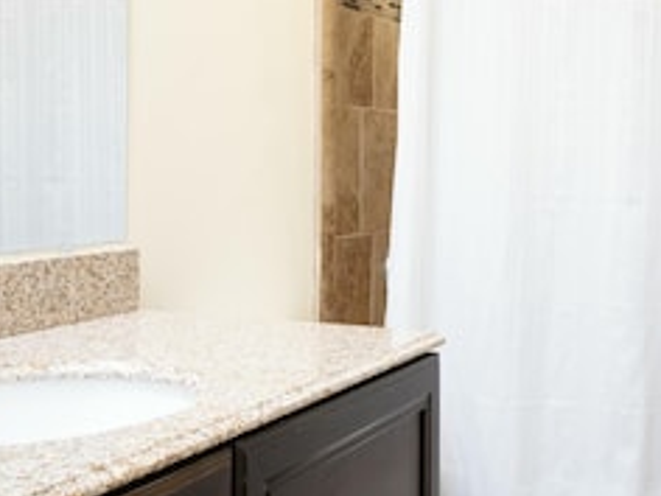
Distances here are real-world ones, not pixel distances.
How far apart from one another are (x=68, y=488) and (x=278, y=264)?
1431mm

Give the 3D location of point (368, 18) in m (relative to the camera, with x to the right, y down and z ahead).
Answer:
(0.10, -0.56, 2.68)

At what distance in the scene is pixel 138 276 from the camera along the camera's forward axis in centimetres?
196

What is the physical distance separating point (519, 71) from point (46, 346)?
120cm

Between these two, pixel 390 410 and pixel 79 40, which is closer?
pixel 390 410

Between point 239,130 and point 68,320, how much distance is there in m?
0.59

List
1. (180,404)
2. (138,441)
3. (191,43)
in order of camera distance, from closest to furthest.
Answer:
(138,441), (180,404), (191,43)

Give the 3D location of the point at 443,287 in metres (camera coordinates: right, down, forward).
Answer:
(0.25, 0.09, 2.42)

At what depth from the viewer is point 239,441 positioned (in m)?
1.20

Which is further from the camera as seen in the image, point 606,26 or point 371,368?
point 606,26

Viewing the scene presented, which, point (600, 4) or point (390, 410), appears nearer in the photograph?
point (390, 410)

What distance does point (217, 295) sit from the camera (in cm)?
217

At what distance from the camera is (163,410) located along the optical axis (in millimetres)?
1397

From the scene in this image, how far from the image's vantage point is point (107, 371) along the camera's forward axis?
1.47 metres

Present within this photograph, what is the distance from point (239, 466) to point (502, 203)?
130 cm

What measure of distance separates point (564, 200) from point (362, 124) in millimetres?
583

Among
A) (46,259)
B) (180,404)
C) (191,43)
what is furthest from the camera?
(191,43)

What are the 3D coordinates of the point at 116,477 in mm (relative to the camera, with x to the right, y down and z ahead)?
(-182, 202, 995)

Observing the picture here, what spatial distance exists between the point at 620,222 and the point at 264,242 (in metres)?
0.75

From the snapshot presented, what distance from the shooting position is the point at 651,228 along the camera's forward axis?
7.27 feet

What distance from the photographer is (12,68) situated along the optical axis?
72.0 inches

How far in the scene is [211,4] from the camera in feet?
7.06

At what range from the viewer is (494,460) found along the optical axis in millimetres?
2372
